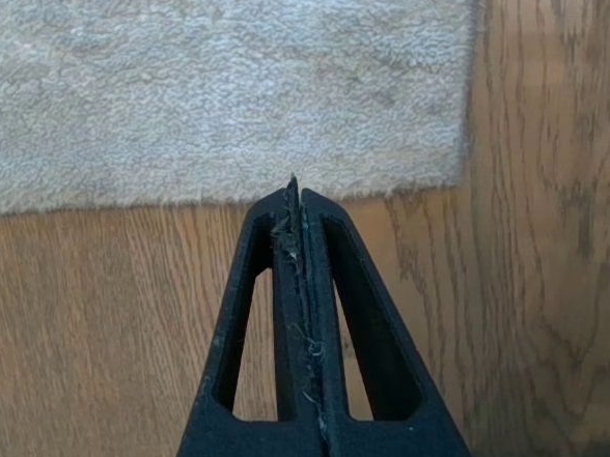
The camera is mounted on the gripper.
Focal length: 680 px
Estimate the distance from the camera to the spot at (273,47). (in centimetres) Round it.
42
Need depth of the spot at (34,80) from the camera. (in centimetres) Round it.
42
Depth check: is the spot at (376,12) in front of the spot at (59,277) from the camera's point of view? Write 1 for yes and 0 for no.
1
Please compute the straight-line distance between the spot at (493,57) and the spot at (59,277). (in centimetres) Round it.
34
camera to the spot at (47,170) distance pls
(in centimetres) Round it.
44
Please report the distance between the lens and the spot at (493,57). (in centimetres) Round it.
45
